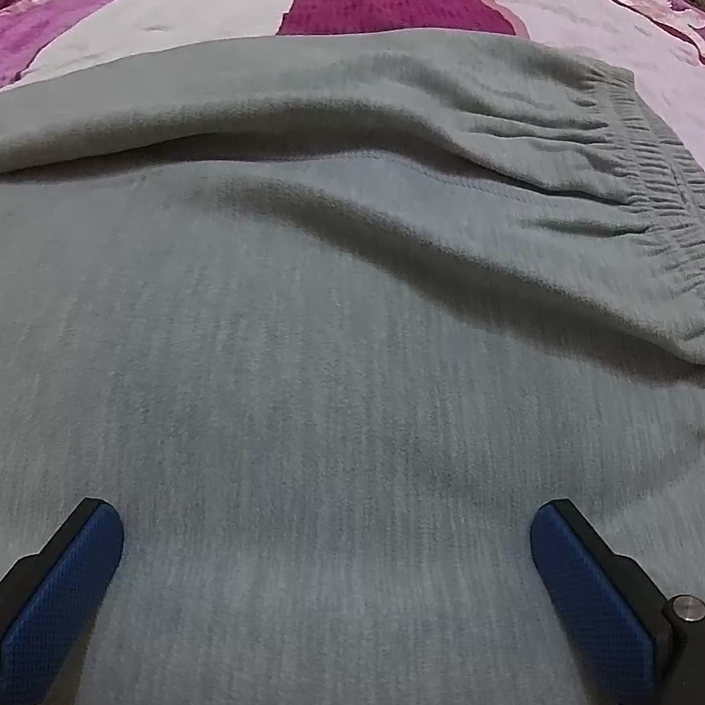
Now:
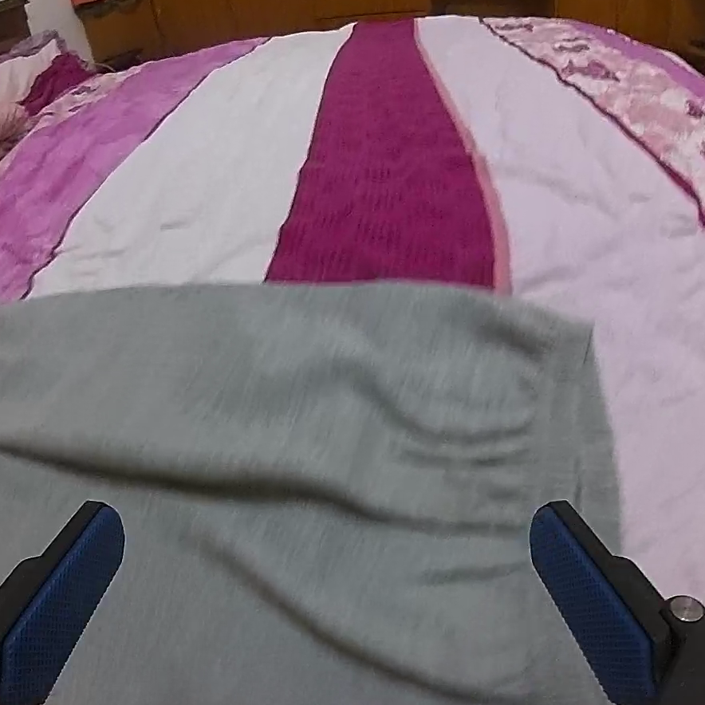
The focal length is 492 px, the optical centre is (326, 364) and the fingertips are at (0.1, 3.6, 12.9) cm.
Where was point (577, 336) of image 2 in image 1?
[622, 76]
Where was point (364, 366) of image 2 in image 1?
[411, 61]
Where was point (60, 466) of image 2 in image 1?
[13, 174]
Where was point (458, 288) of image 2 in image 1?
[493, 34]
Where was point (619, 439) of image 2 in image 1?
[692, 150]
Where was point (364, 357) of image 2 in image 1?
[410, 56]
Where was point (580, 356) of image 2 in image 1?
[630, 89]
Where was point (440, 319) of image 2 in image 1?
[479, 51]
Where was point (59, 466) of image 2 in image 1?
[12, 175]
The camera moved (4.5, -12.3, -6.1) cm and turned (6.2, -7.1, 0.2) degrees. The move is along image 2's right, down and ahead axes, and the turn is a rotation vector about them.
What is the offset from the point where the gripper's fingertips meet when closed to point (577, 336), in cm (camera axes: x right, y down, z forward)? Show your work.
Match in image 1: (622, 76)
Lens distortion: too large to triangulate
Estimated depth ≈ 25.6 cm
Right of the camera ≈ 14.4 cm
Down from the camera ≈ -1.6 cm
Offset = (right, down, depth) − fingertips = (14.4, -1.6, 25.6) − (0.1, 3.6, 12.9) = (14.3, -5.2, 12.7) cm
Would closing now pinch that exact spot? no
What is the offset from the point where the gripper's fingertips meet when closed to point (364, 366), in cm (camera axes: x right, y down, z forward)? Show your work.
Match in image 1: (411, 61)
Lens distortion: too large to triangulate
Estimated depth ≈ 26.8 cm
Right of the camera = (x − centre x) × depth / focal length = (364 − 326) × 26.8 / 492 = 2.1 cm
Down from the camera = (y − centre y) × depth / focal length = (366 − 364) × 26.8 / 492 = 0.1 cm
Offset = (right, down, depth) − fingertips = (2.1, 0.1, 26.8) − (0.1, 3.6, 12.9) = (2.0, -3.5, 13.9) cm
Would closing now pinch that exact spot? no
